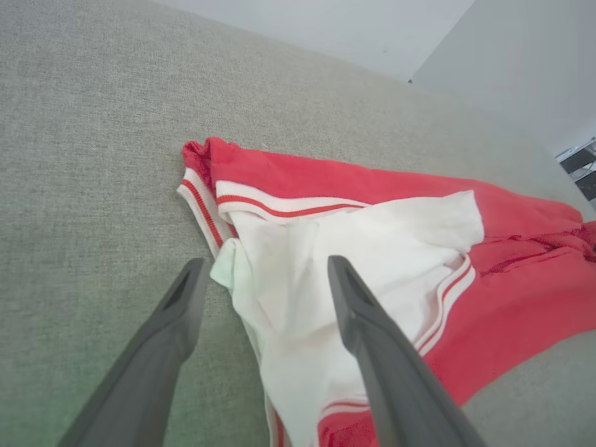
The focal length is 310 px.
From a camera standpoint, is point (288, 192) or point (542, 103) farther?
point (542, 103)

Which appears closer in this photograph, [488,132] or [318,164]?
[318,164]

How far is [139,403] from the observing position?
0.057 meters

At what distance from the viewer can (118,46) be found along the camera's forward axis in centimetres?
19.1

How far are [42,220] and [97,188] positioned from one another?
0.088ft

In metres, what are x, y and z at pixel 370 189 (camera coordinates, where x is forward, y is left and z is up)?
(0.211, -0.049, 0.024)

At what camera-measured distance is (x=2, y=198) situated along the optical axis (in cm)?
11.6

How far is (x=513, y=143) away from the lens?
437 mm

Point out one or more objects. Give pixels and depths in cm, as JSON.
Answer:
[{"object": "garment", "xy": [527, 298], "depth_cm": 23.2}]

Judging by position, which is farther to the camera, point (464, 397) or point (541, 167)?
point (541, 167)

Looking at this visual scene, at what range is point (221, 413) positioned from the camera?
4.75 inches

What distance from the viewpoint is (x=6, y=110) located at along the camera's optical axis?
0.442 feet

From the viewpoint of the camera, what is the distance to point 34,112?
140 millimetres

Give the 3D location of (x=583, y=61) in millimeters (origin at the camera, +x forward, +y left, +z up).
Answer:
(793, -745, 422)

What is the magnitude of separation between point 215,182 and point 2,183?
93 mm

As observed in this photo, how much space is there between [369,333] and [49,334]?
11.4 centimetres

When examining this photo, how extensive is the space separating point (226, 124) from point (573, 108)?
1220 millimetres

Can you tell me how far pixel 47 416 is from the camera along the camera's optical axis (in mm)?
95
